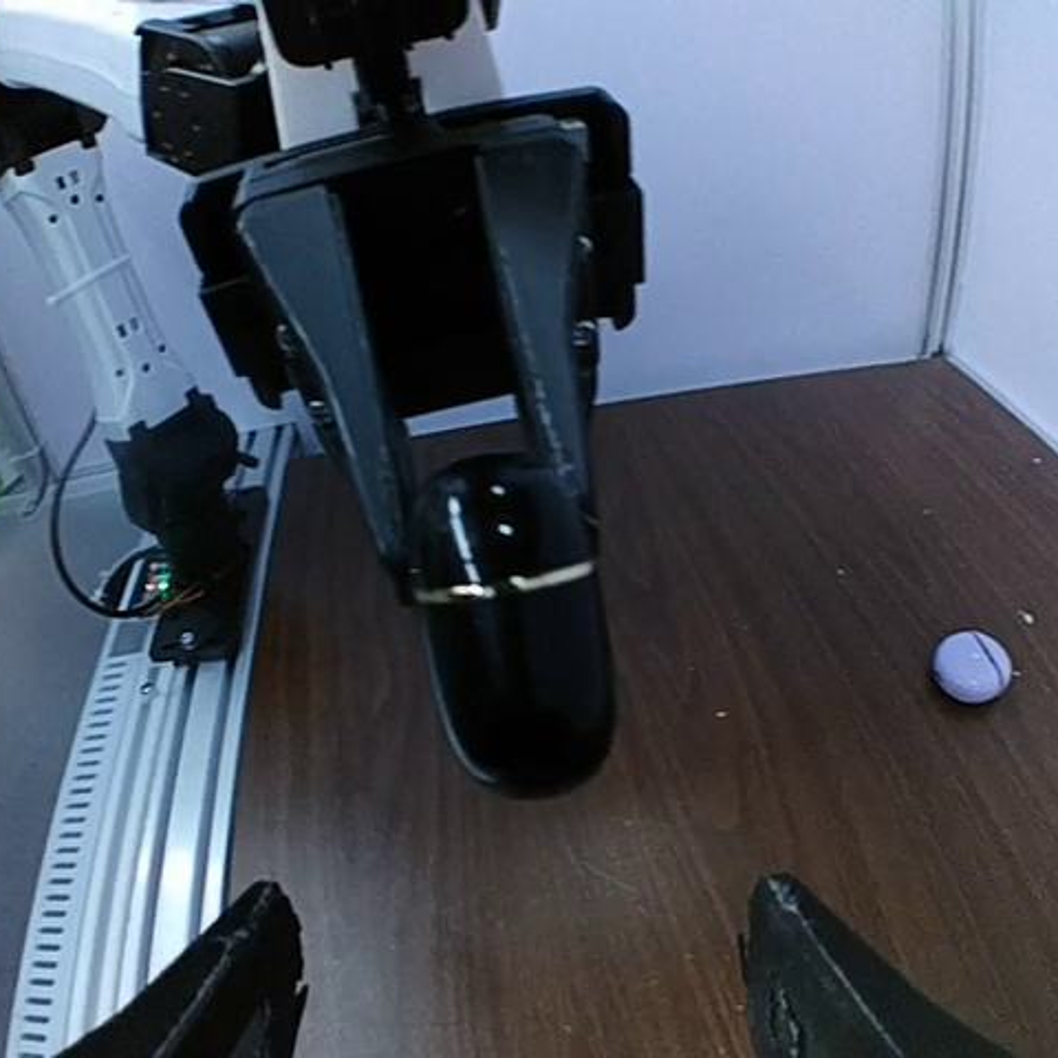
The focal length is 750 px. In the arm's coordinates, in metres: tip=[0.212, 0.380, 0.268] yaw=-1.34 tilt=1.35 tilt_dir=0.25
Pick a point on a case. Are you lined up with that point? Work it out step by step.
Case: pixel (503, 642)
Where the gripper would land if lowered vertically: below the image
Gap right in the image ~ 0.002 m
Gap up in the image ~ 0.015 m
Image right, in the arm's axes = (cos(yaw), sin(yaw)) = (cos(-1.34), sin(-1.34)) = (0.229, -0.973)
Image up, in the arm's axes = (-sin(yaw), cos(yaw)) = (0.973, 0.229)
Move = gap right * image right + gap up * image up = 0.002 * (0.229, -0.973) + 0.015 * (0.973, 0.229) = (0.015, 0.001) m
Target = tip + move = (0.212, 0.380) + (0.015, 0.001) = (0.227, 0.381) m
Distance to move = sqrt(0.015**2 + 0.001**2) = 0.015 m
Lined up (within 0.02 m)? 0.015 < 0.02, so yes
